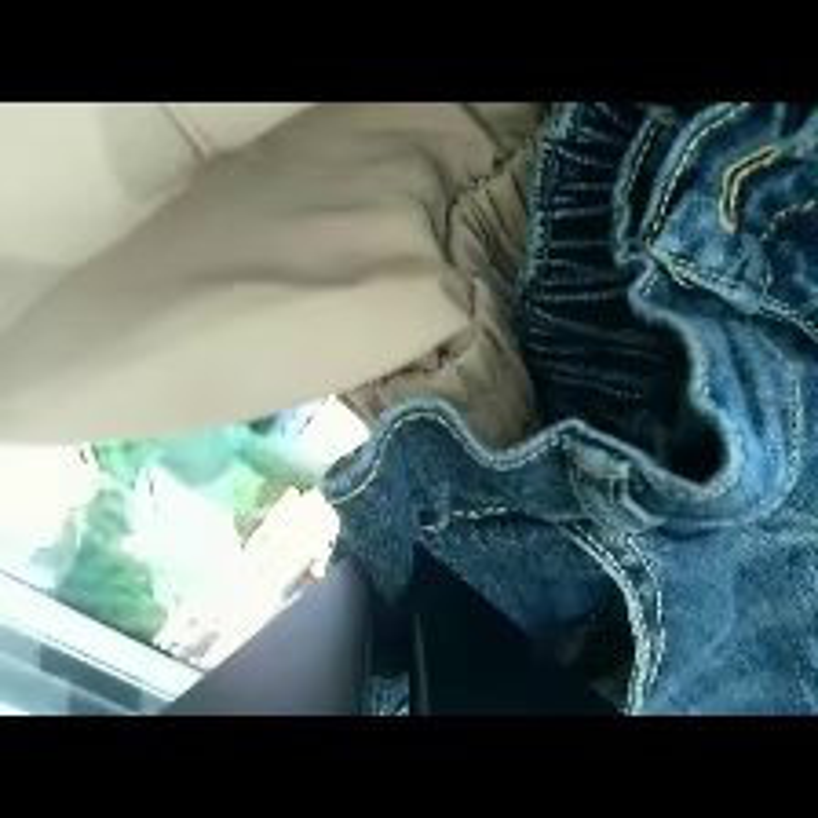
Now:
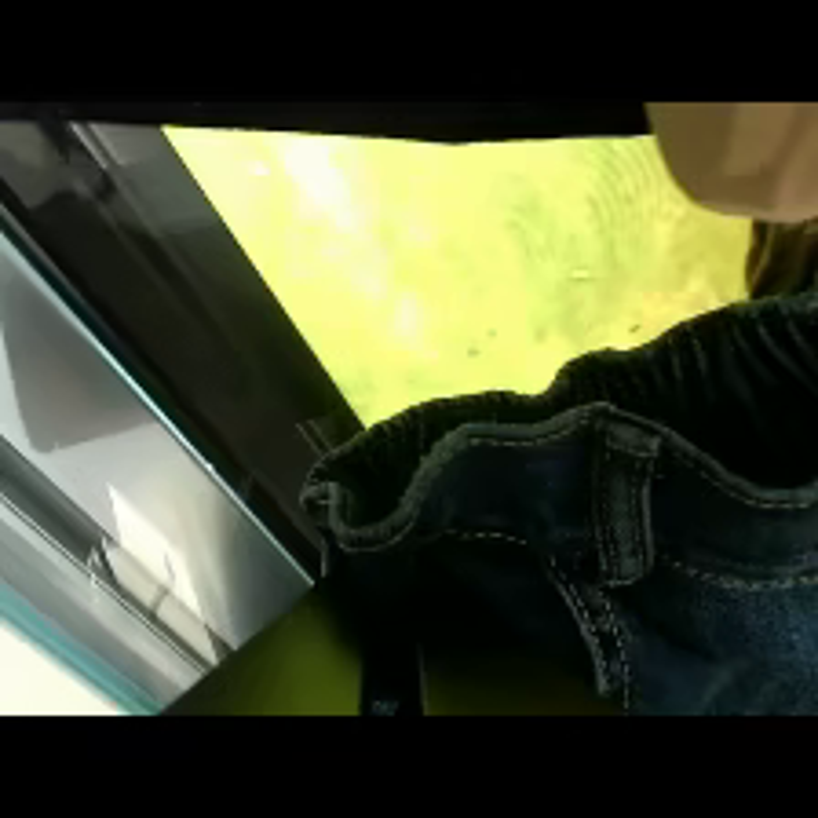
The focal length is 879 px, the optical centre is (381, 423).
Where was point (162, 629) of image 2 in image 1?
out of view
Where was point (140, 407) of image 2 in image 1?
out of view
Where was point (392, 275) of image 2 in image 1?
[84, 506]
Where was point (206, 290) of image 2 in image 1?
out of view
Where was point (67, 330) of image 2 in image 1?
out of view
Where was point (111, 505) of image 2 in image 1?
out of view
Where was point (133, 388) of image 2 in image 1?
out of view
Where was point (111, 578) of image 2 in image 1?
out of view
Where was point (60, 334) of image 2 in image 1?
out of view
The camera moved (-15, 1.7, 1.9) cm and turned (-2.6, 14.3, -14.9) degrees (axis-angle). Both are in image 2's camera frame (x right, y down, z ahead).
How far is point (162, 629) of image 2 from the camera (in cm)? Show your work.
Match in image 1: out of view, so can't triangulate
Depth by eye ≈ 21.1 cm
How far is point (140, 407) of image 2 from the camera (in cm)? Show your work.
Match in image 1: out of view, so can't triangulate
Depth by eye ≈ 18.8 cm
